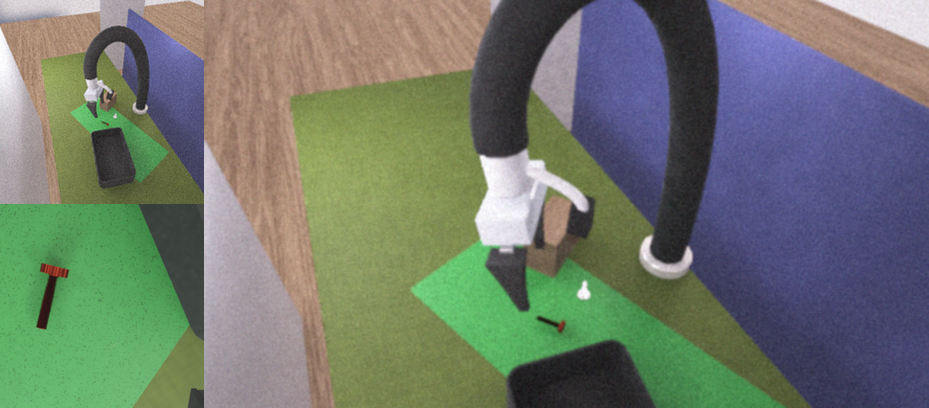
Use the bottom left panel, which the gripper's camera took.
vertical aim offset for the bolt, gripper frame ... up: 1 centimetre
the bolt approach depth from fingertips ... 10 centimetres
